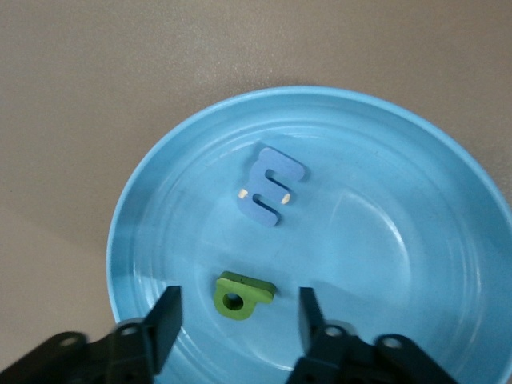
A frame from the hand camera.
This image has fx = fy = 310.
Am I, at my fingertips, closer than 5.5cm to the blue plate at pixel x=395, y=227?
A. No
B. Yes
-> A
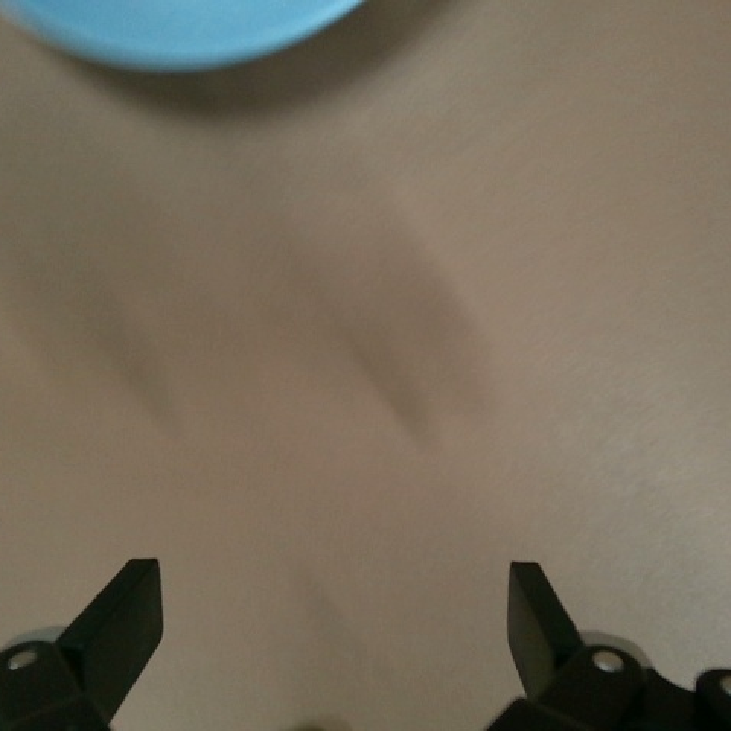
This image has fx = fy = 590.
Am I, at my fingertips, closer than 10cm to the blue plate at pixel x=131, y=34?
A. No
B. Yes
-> A
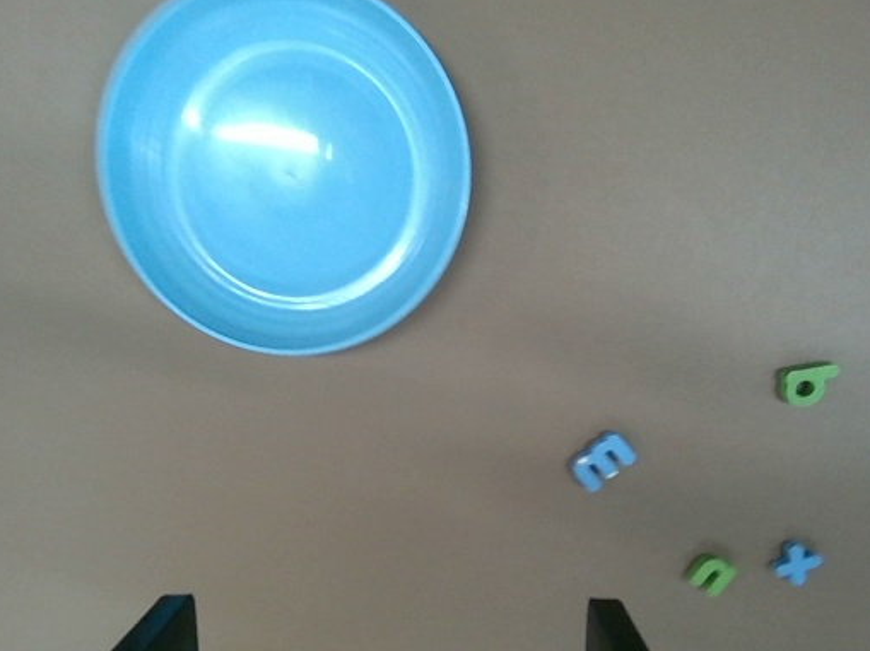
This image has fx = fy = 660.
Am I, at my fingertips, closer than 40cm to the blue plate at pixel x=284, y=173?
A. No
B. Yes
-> B
